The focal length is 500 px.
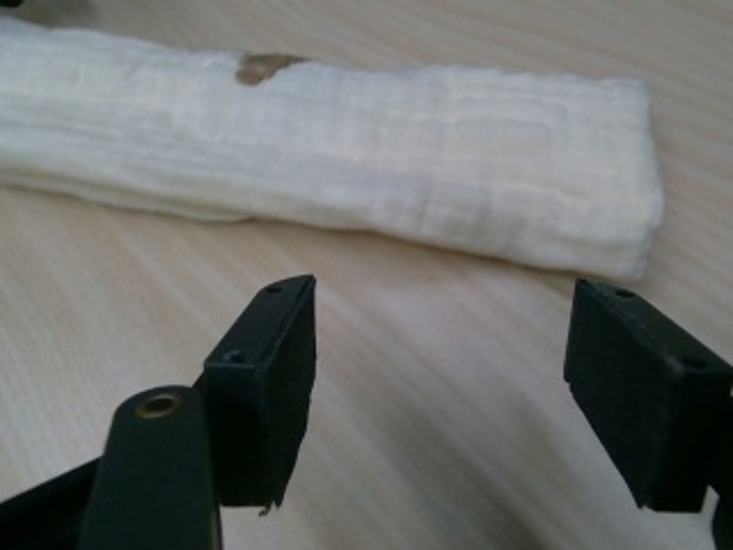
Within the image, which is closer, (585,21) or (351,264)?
(351,264)

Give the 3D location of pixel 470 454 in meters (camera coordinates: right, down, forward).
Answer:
(0.026, 0.044, 0.120)

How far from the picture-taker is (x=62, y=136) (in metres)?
0.185

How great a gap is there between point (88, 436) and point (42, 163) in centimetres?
10.6

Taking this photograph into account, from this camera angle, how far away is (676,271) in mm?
137

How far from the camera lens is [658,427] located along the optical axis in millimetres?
69

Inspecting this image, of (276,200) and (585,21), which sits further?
(585,21)

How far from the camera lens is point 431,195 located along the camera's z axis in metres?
0.151

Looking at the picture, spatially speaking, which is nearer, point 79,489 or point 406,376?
point 79,489

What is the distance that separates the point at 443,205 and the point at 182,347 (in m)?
0.087

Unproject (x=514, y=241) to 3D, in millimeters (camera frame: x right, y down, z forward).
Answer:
(44, -10, 145)

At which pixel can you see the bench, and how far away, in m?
(424, 333), 0.137 m

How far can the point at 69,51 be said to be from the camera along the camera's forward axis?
196mm

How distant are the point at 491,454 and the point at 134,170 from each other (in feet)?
0.489

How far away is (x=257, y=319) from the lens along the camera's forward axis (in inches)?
3.22

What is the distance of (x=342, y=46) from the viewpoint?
20.6 centimetres

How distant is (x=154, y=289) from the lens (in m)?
0.156

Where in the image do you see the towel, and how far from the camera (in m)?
(367, 147), 0.159 m

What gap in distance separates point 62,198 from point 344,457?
0.138m
